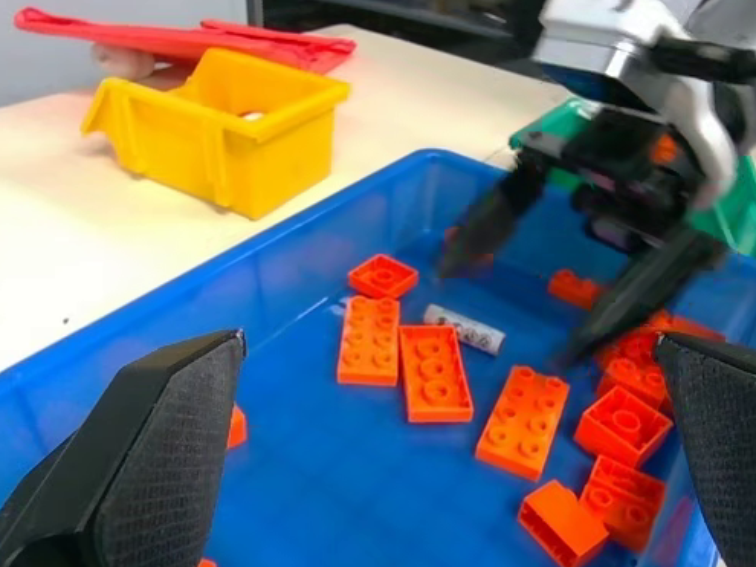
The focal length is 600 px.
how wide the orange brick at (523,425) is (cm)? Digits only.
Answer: 3.0
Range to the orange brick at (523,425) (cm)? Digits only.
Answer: 28.2
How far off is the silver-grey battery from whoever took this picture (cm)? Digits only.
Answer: 32.6
